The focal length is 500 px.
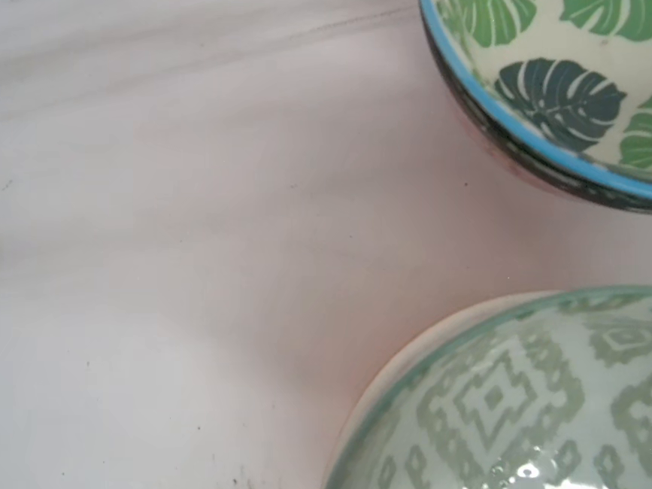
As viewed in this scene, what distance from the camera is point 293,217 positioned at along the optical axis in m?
0.181

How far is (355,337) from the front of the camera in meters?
0.175

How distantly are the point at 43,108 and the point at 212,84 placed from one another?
0.219 ft

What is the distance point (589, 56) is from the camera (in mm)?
160

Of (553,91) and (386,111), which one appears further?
(386,111)

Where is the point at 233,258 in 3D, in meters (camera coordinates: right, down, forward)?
(-0.034, 0.005, 0.180)

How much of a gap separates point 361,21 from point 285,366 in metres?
0.121

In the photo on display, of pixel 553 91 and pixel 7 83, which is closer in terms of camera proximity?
pixel 553 91

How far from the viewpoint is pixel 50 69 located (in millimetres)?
192

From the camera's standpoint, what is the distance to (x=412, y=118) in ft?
0.604

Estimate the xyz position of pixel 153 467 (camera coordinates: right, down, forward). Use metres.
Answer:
(-0.061, 0.073, 0.172)

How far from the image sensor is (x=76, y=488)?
17.2 centimetres

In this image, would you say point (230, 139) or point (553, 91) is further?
point (230, 139)

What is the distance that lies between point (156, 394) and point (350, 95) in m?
0.122

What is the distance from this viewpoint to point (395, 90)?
0.186 m

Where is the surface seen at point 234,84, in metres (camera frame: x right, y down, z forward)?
(-0.035, -0.056, 0.188)

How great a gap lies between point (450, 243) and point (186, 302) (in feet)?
0.311

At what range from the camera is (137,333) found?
0.583 feet

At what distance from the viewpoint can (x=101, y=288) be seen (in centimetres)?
18.0

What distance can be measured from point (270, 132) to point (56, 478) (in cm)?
13.9

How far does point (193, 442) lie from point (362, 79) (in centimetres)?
13.5
